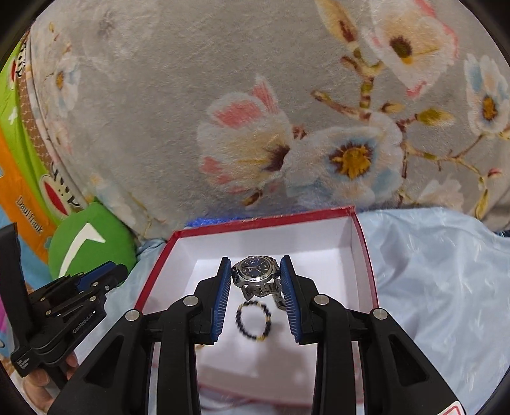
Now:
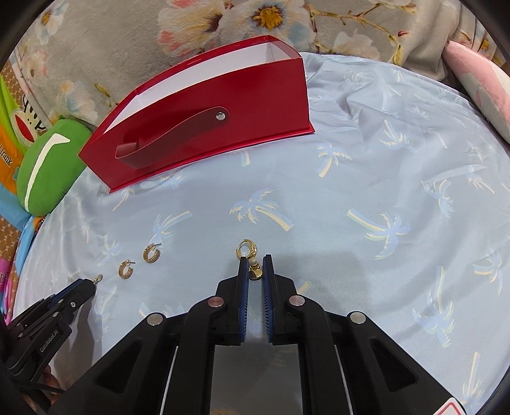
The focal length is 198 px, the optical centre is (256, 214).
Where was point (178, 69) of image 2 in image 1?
[228, 227]
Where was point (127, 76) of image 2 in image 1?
[166, 197]
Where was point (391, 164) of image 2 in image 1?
out of view
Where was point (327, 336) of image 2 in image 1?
on the gripper
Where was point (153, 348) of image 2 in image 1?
on the gripper
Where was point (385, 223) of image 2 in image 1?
out of view
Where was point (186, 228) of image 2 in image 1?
out of view
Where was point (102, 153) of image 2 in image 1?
hidden
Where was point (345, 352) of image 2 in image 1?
on the gripper
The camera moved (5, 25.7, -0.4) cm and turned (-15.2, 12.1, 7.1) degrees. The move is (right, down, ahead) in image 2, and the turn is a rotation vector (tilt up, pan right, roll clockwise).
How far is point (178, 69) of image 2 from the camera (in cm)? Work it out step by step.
Match in image 1: (228, 227)
Lens distortion: too large to triangulate
Depth by eye ≈ 31.2 cm
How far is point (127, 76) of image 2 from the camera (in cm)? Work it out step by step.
Match in image 1: (166, 197)
Lens distortion: too large to triangulate
Depth by eye ≈ 34.5 cm
